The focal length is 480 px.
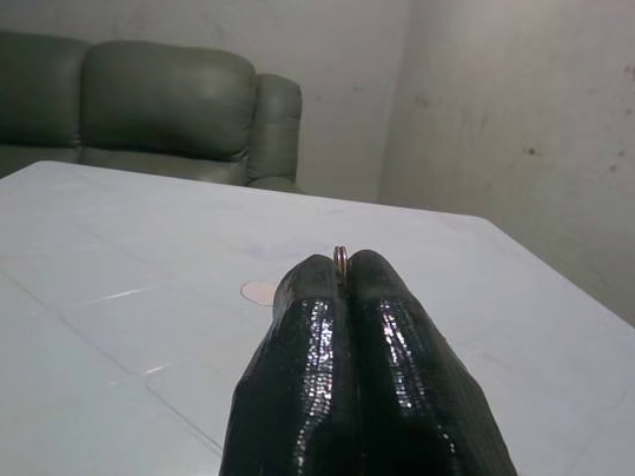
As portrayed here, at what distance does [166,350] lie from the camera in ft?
1.156

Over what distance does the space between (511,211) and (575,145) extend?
17.8 centimetres

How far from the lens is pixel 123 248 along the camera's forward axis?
0.512 meters

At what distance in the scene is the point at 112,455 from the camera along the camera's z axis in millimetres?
255

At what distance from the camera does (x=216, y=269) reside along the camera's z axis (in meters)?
0.497

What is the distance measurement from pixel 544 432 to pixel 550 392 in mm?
57

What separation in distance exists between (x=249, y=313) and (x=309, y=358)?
0.367m

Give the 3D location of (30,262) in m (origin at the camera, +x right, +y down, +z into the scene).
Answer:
(-0.280, 0.023, 0.447)

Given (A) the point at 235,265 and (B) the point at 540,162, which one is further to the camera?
(B) the point at 540,162

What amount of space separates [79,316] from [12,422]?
0.120 metres

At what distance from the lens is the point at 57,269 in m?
0.443

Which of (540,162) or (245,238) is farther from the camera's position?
(540,162)

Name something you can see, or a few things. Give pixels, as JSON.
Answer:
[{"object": "small metal ring", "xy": [341, 253]}]

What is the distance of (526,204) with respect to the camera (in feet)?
3.076

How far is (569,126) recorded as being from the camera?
859 millimetres

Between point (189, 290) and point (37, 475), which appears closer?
point (37, 475)

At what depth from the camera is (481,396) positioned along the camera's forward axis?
0.227ft

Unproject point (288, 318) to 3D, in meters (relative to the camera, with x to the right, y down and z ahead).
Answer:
(-0.005, 0.012, 0.072)
